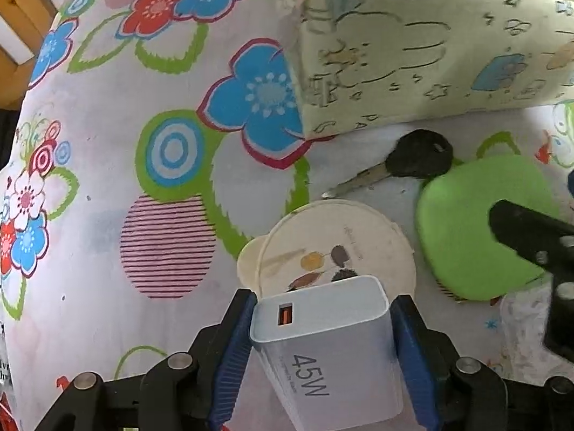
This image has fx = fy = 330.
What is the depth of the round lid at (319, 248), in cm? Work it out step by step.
Actual size ≈ 8.0 cm
Endpoints: (248, 247), (413, 250)
Size in the image = sqrt((413 - 248)^2 + (250 - 247)^2) = 165 px
Depth = focal length * actual size / size in the image = 330 * 8.0 / 165 = 16.0 cm
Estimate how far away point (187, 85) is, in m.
0.189
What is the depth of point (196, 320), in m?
0.152
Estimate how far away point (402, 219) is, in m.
0.169
